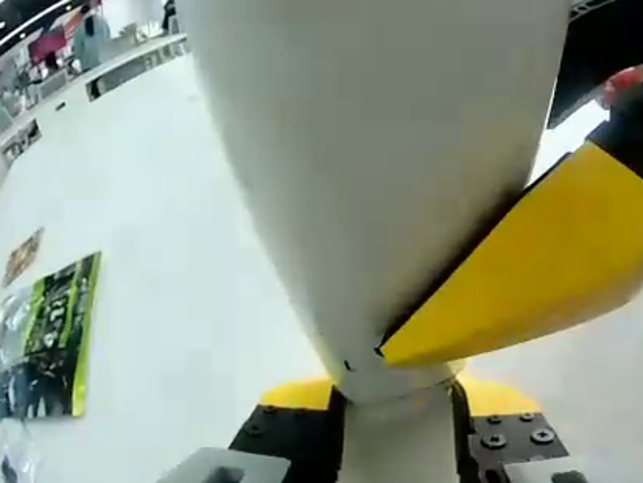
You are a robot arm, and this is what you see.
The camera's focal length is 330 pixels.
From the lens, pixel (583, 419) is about 8.8cm away.
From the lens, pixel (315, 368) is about 13.4cm away.
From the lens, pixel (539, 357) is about 11.4cm away.
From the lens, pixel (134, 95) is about 57.6cm away.
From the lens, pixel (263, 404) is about 9.0cm away.
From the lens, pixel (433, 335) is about 4.4cm away.
